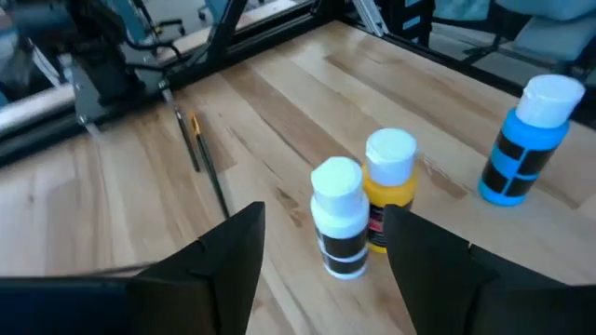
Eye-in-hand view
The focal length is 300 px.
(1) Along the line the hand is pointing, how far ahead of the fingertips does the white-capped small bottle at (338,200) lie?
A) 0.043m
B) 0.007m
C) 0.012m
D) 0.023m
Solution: A
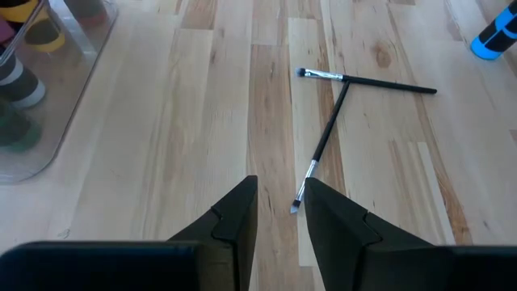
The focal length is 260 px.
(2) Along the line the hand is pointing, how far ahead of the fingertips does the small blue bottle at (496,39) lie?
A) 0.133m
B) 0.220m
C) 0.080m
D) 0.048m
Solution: B
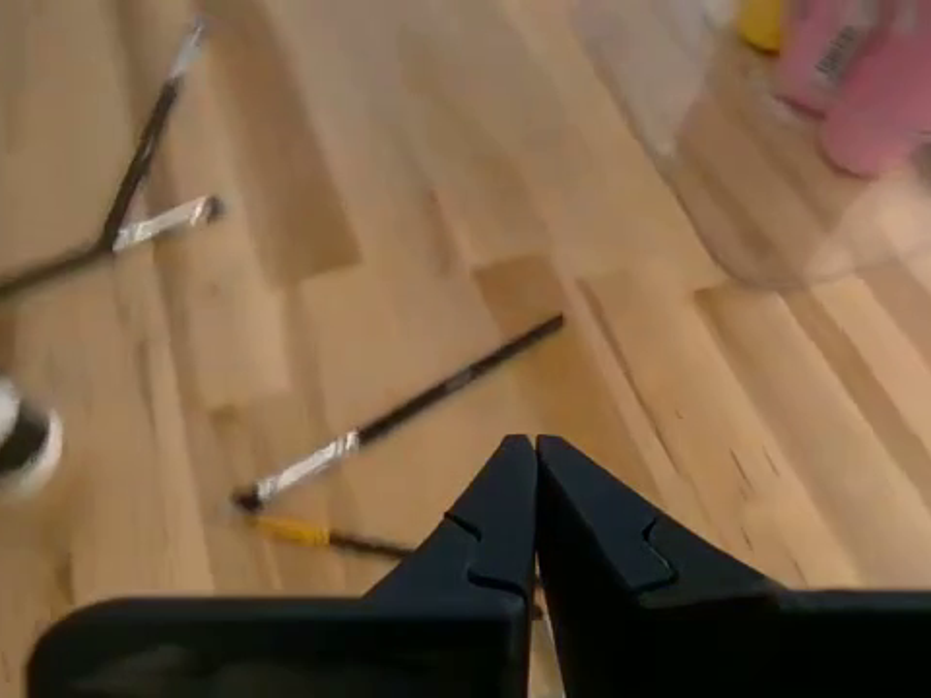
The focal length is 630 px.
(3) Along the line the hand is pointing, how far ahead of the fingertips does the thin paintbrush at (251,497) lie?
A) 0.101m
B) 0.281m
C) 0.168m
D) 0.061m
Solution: A
